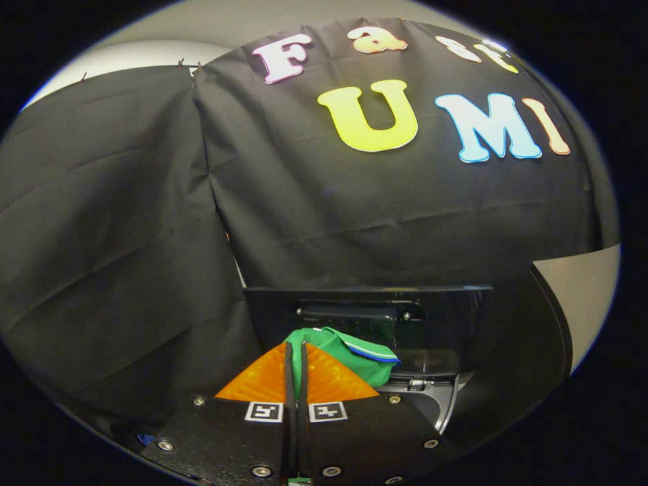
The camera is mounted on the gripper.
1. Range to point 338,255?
30.9 inches.
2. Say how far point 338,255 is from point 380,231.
7.0 inches.
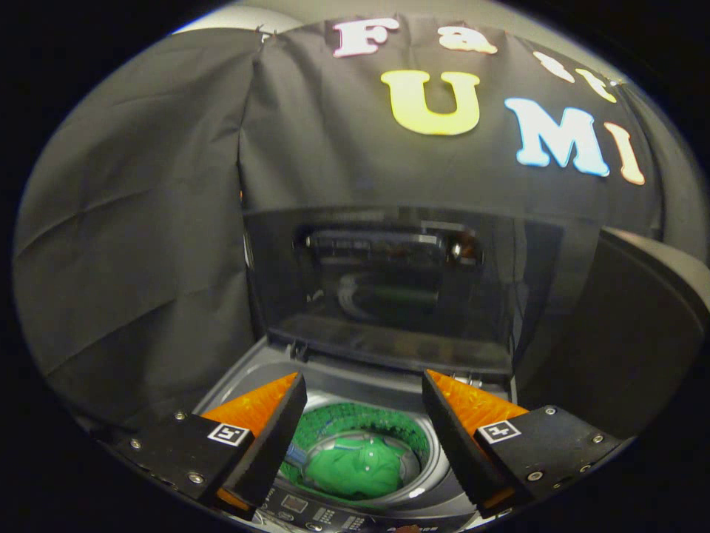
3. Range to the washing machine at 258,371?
12.2 inches.
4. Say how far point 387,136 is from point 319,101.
10.8 inches.
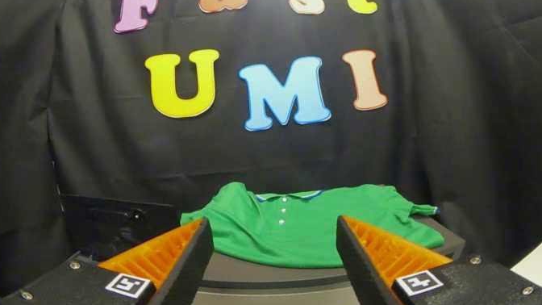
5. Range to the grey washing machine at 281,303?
11.1 inches.
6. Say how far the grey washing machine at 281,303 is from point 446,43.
43.0 inches.
